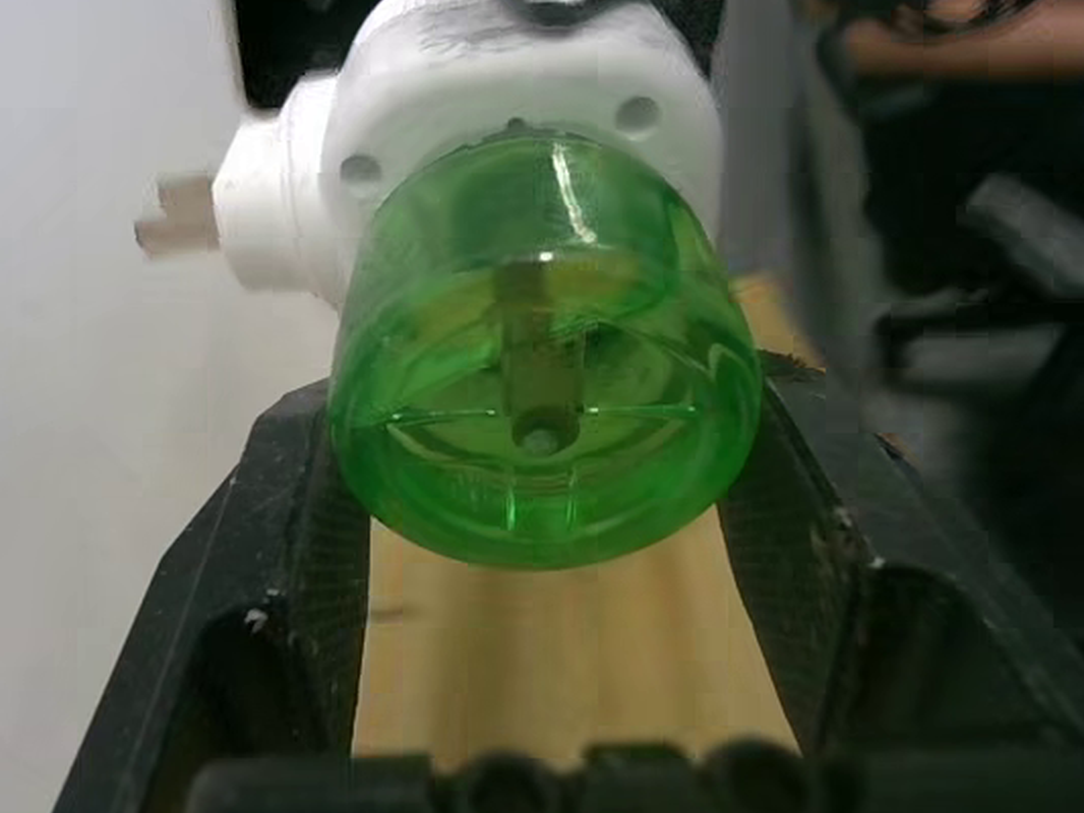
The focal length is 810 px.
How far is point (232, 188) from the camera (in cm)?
13.5
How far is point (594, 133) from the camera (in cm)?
9.8
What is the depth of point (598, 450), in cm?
7.9
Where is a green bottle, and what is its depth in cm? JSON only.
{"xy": [546, 397], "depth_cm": 7.5}
